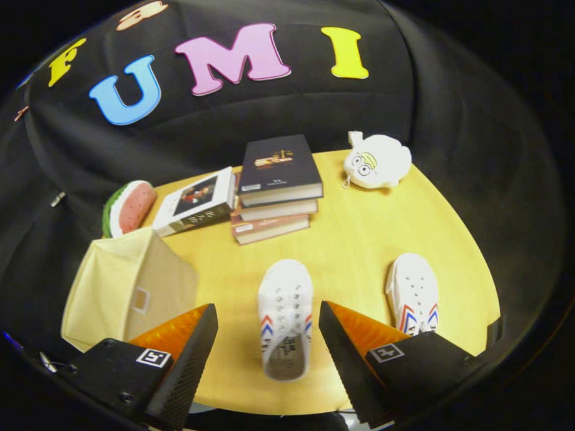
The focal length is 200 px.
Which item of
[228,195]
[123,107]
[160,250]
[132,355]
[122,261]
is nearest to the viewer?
[132,355]

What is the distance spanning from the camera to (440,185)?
2.820 feet

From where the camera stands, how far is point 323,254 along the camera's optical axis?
0.40 metres

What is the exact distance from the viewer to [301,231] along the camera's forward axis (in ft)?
1.49

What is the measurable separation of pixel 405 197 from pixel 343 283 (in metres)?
0.31

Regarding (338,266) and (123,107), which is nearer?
(338,266)

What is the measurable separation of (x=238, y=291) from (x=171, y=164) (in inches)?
29.36

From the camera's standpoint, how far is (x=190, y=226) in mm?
494

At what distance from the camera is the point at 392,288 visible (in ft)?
0.93

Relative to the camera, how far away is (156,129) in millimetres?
656

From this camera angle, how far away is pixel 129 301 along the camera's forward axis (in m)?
0.18

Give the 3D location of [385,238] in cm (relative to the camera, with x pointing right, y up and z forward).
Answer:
(20.7, -5.3, 39.5)

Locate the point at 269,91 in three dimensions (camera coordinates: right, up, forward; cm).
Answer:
(-5.2, 53.8, 64.0)

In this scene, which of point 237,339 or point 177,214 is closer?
point 237,339

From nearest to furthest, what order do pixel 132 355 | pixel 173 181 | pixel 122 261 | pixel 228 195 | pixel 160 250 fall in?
pixel 132 355 → pixel 160 250 → pixel 122 261 → pixel 228 195 → pixel 173 181

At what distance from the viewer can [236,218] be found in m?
0.46

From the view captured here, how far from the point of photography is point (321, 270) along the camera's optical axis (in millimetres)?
369

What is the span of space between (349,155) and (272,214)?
1.011 ft

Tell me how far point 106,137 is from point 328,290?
1.08m

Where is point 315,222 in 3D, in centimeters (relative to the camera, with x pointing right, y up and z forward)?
(6.5, -1.8, 47.0)

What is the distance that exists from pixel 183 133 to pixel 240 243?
61.3cm

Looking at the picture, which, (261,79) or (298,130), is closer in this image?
(261,79)

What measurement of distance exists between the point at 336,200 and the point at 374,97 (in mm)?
627
